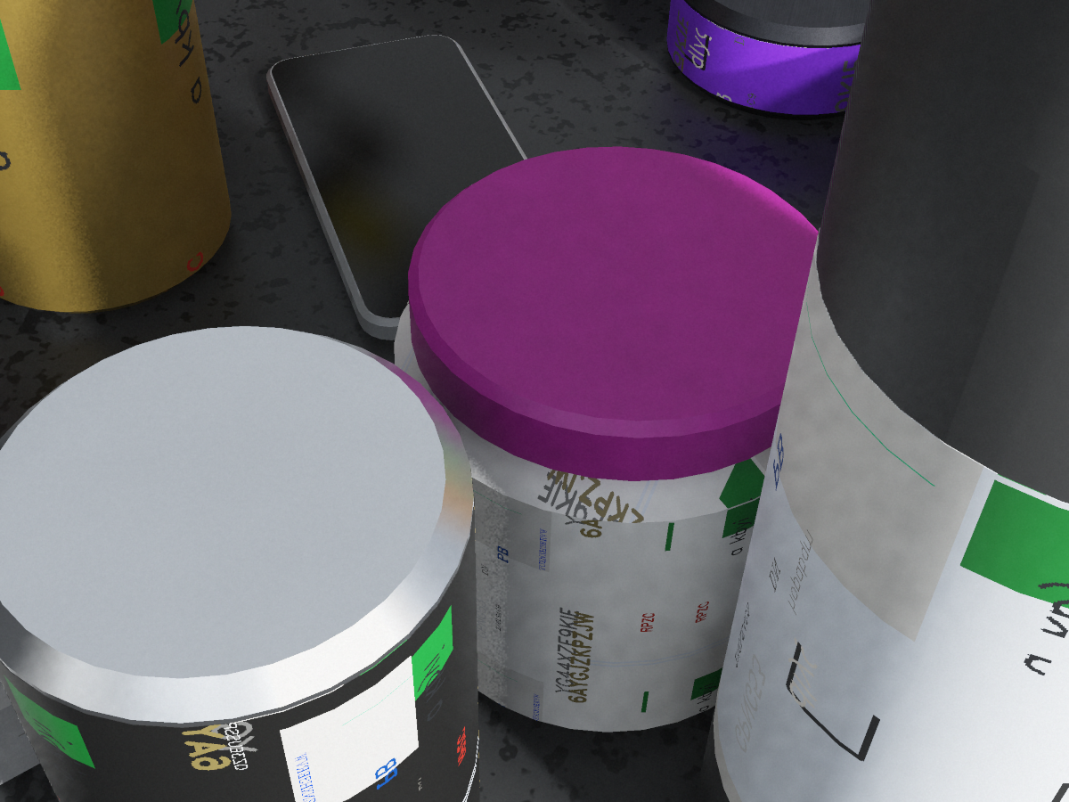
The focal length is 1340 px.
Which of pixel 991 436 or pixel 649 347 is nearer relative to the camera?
pixel 991 436

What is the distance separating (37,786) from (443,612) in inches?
5.40

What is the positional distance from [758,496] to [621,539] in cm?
2.6

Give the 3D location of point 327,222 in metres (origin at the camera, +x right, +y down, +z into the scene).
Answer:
(-0.062, -0.053, 0.398)

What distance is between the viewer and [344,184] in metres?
0.410

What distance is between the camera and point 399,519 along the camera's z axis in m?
0.189

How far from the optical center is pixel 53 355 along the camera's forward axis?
367 mm

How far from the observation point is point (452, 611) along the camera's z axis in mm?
193

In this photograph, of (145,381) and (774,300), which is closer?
(145,381)

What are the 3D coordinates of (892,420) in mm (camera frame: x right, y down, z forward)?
(41, 2, 152)

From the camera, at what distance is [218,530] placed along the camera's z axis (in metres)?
0.187

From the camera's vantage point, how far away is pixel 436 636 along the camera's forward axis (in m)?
0.189

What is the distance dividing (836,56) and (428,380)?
9.69 inches

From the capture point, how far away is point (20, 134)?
0.329m

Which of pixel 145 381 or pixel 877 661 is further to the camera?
pixel 145 381

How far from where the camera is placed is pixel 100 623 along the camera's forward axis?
17.6 cm

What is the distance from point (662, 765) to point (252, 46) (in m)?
0.310
